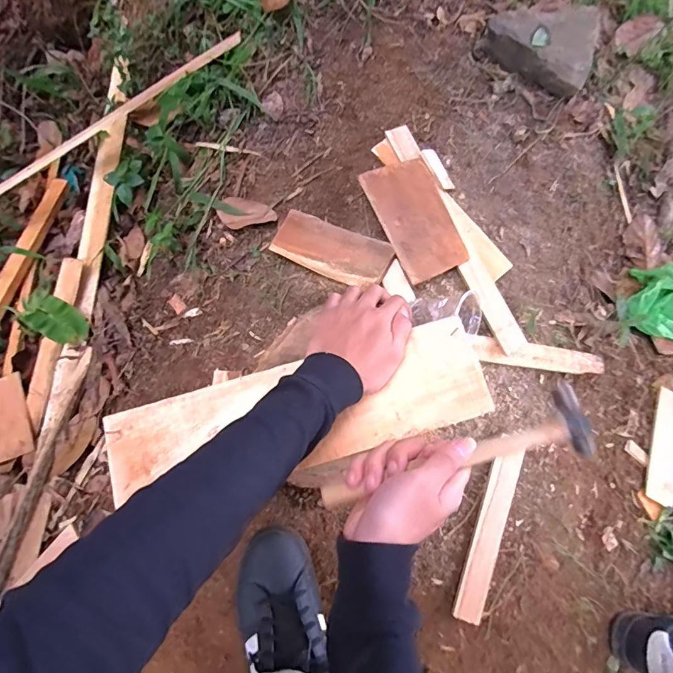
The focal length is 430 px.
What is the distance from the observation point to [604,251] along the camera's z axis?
823 mm

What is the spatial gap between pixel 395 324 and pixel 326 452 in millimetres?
148

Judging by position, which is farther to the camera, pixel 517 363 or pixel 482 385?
pixel 517 363

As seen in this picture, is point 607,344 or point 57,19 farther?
point 57,19

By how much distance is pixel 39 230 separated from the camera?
0.941m

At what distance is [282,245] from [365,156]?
0.204 metres

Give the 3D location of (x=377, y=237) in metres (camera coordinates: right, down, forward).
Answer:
(0.065, -0.156, 0.669)

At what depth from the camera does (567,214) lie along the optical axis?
0.726 m

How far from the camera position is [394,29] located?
69.6 centimetres

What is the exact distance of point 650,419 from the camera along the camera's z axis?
2.510ft

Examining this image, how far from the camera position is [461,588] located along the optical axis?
568 millimetres

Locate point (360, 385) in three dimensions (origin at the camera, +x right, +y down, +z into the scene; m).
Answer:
(0.023, 0.047, 0.408)

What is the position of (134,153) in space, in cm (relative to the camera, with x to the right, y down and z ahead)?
(-39.7, -36.0, 83.4)

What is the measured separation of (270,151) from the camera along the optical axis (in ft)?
2.395

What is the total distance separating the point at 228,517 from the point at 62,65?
1271mm

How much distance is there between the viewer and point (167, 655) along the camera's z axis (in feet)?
1.771

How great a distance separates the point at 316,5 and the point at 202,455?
753 millimetres

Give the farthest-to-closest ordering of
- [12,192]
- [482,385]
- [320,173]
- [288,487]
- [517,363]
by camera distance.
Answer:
1. [12,192]
2. [320,173]
3. [517,363]
4. [288,487]
5. [482,385]

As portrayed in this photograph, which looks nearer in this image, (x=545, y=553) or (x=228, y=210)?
(x=545, y=553)

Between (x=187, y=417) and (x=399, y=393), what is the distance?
0.225 metres

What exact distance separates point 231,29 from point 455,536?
2.907 feet

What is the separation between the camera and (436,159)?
68.7 centimetres

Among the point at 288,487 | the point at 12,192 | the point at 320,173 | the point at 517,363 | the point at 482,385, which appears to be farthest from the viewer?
the point at 12,192
